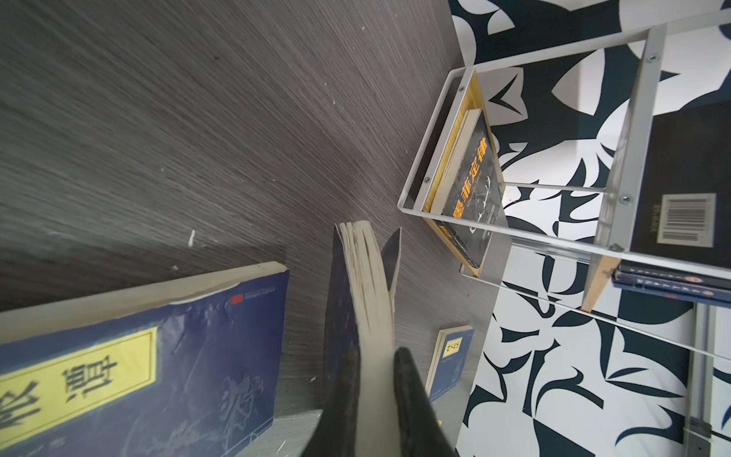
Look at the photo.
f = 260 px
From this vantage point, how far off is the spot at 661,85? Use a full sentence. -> The distance between the lens and the spot at 661,85 is 35.6 cm.
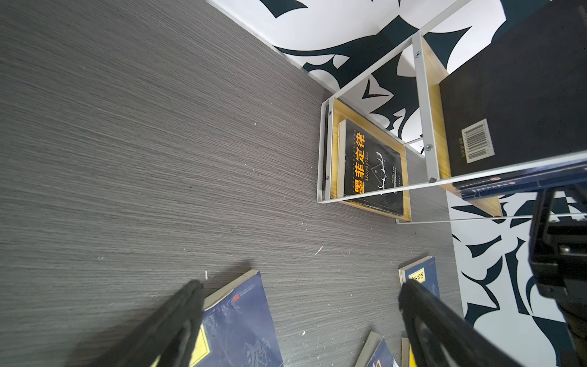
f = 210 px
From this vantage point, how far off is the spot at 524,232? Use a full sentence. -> The distance between the lens and the spot at 524,232 is 67.8 cm.
